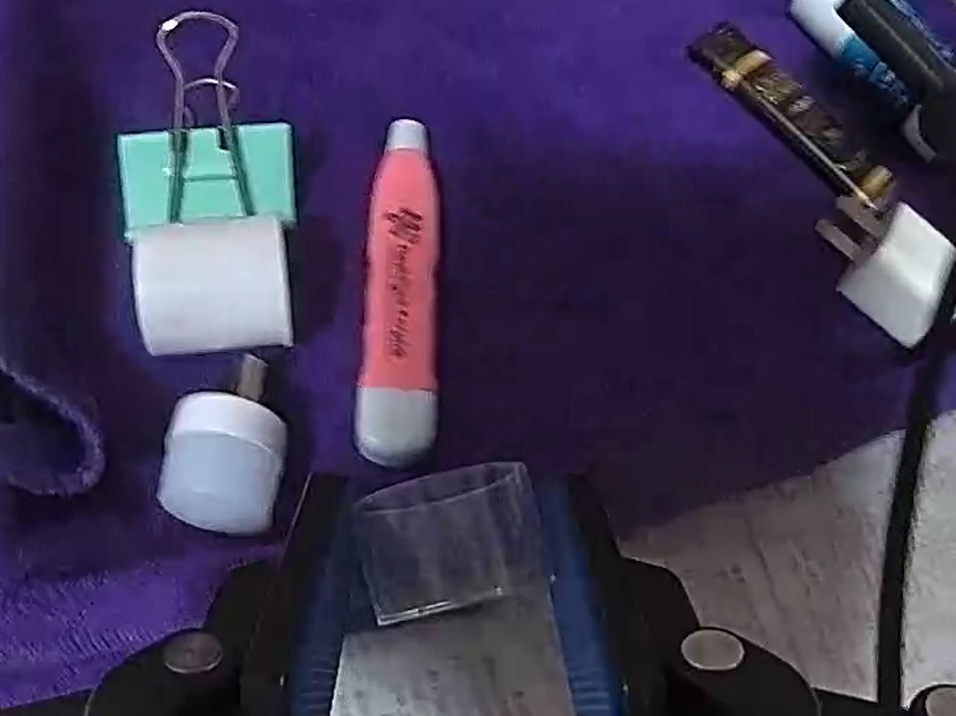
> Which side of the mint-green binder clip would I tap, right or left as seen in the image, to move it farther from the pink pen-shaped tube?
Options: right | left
right
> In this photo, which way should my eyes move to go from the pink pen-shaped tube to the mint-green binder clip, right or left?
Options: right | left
left
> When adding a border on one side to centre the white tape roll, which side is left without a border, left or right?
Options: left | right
right
